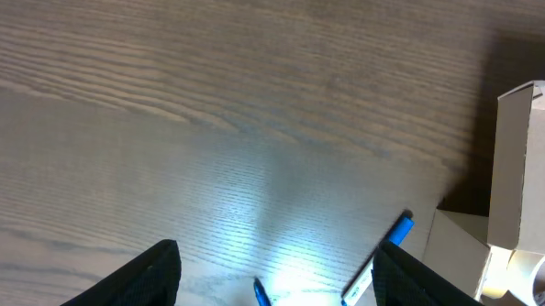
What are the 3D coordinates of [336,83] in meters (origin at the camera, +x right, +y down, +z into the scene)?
(0.073, -0.079, 0.339)

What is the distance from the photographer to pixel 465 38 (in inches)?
12.64

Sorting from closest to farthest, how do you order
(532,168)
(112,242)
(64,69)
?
(532,168)
(64,69)
(112,242)

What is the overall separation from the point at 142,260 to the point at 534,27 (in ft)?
1.399

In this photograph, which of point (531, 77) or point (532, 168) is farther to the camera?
point (531, 77)

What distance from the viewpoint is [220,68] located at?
13.59 inches

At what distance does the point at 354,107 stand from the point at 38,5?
0.389m

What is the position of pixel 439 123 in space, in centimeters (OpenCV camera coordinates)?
(19.2, -3.4, 33.9)

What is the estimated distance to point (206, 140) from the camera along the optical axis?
0.362 m

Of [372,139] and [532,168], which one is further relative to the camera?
[372,139]

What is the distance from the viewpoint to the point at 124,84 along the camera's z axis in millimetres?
357

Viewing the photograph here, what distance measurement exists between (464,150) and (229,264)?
12.54 inches

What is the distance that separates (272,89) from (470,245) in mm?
266

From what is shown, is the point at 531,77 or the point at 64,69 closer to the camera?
the point at 531,77

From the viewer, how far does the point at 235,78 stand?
1.135 ft

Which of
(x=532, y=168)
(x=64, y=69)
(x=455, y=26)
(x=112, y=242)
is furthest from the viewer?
(x=112, y=242)

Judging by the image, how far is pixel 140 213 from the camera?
1.263 ft

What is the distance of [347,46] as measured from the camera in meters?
0.331

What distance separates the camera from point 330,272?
380mm

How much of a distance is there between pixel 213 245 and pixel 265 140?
154 millimetres

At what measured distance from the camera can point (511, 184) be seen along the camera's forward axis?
0.256 metres

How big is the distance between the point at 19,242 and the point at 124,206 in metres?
0.165

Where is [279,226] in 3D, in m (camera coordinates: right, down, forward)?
(0.009, 0.092, 0.374)
